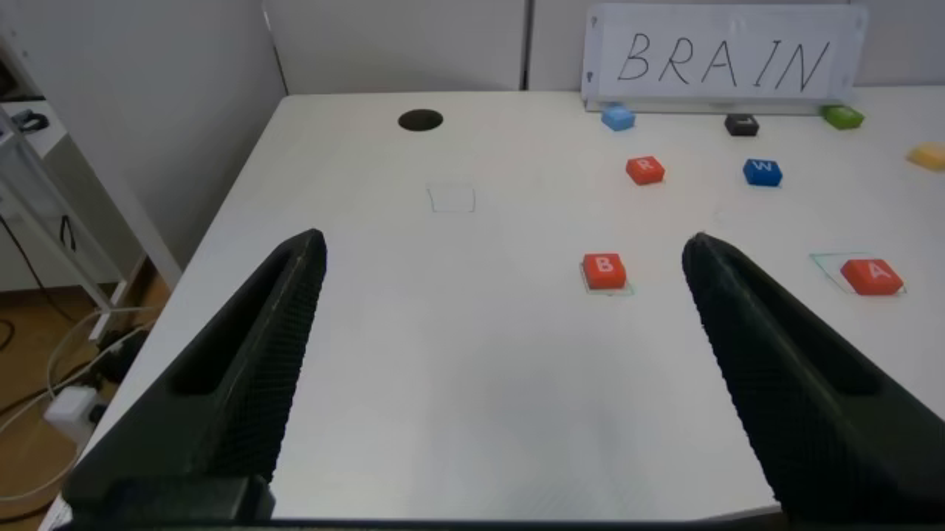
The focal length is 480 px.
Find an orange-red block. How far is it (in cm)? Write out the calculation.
Position in the image: (606, 273)
Edge pixels: (583, 271), (625, 271)
Size in pixels = 625 − 583 = 42 px
Physical size ≈ 3.4 cm
Distance = focal length × physical size ÷ size in pixels = 480 × 3.4 ÷ 42 = 38.9 cm
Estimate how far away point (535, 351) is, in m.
0.37
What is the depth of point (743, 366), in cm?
9.8
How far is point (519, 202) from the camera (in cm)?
49.8
